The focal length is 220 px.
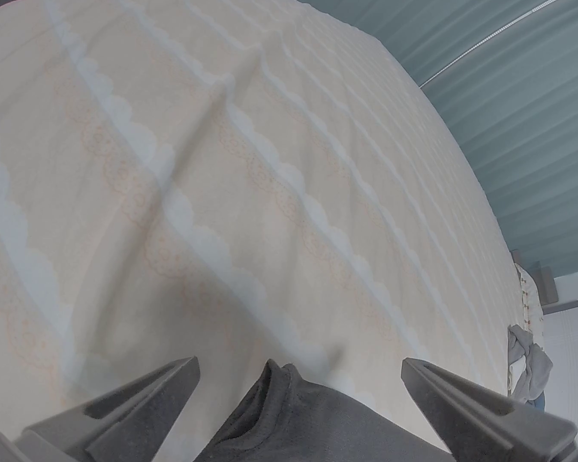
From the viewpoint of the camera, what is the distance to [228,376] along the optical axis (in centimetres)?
8.9

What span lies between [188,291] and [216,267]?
1.8 cm

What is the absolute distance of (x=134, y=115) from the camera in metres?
0.11

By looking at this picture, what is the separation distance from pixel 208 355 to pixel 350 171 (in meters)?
0.18

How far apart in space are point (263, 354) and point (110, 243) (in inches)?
3.49

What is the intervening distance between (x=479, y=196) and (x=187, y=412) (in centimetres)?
102.3

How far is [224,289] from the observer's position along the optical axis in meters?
0.10

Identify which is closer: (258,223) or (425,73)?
(258,223)

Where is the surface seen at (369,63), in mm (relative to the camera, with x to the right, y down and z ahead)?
(192, -418, 462)

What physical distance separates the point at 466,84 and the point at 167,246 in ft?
4.96

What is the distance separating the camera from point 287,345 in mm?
110

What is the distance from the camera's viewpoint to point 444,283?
24.1cm

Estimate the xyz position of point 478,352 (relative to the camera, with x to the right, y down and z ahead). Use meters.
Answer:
(0.308, 0.188, 0.254)

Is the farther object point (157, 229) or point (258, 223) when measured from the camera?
point (258, 223)

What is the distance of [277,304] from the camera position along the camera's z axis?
11.6cm

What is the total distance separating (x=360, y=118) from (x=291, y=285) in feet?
0.80

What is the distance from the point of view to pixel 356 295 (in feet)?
0.49

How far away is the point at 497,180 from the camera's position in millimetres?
1029

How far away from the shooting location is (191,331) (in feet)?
0.29

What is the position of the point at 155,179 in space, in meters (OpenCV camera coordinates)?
(-0.067, -0.027, 0.103)

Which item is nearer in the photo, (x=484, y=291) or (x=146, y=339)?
(x=146, y=339)

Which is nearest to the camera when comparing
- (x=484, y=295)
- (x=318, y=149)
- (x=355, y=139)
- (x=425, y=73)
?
(x=318, y=149)

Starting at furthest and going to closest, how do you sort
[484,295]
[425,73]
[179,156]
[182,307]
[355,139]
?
[425,73] → [484,295] → [355,139] → [179,156] → [182,307]
